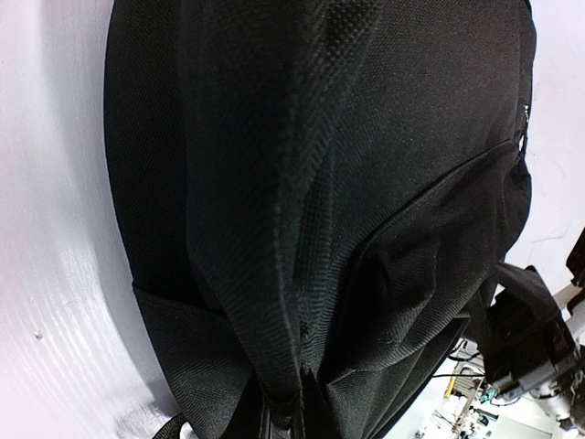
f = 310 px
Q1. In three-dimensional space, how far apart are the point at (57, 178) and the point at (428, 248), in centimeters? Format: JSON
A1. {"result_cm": 16}

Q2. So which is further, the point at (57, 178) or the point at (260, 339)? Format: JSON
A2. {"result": "point at (57, 178)"}

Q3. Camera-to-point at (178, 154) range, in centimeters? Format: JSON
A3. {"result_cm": 8}

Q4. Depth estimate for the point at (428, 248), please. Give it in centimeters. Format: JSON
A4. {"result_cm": 14}

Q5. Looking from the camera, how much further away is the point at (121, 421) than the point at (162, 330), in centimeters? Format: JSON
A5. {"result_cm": 3}

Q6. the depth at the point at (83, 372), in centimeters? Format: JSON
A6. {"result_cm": 12}

